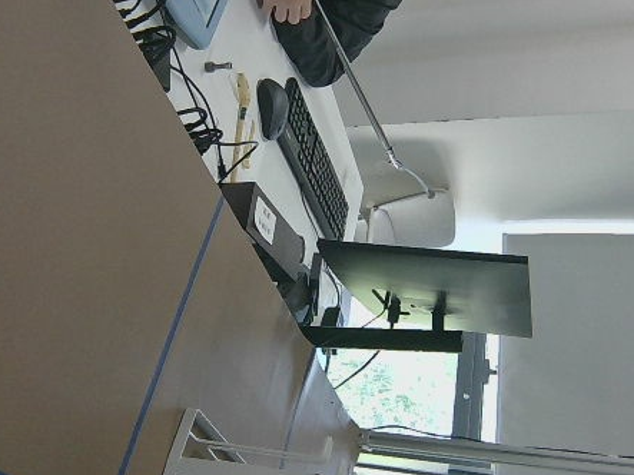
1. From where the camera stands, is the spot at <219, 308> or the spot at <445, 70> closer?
the spot at <219, 308>
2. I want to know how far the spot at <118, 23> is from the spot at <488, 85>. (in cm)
195 centimeters
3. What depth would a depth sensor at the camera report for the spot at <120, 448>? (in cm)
62 centimeters
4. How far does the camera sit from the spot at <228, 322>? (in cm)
83 centimeters
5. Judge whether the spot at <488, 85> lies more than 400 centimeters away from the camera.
no
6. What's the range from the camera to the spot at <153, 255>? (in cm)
67 centimeters
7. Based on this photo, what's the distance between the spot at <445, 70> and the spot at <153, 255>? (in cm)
199 centimeters
